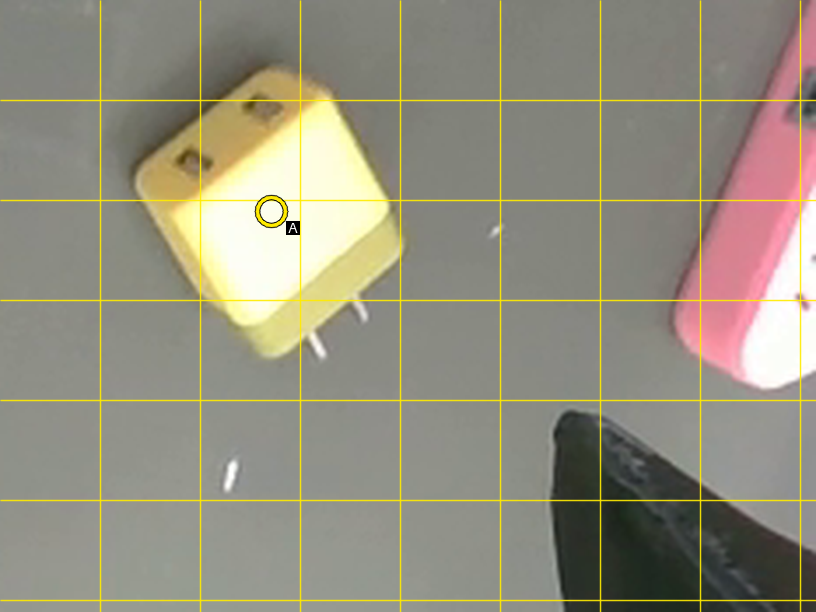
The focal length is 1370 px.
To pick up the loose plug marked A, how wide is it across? 44 mm
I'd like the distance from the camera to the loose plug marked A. 271 mm
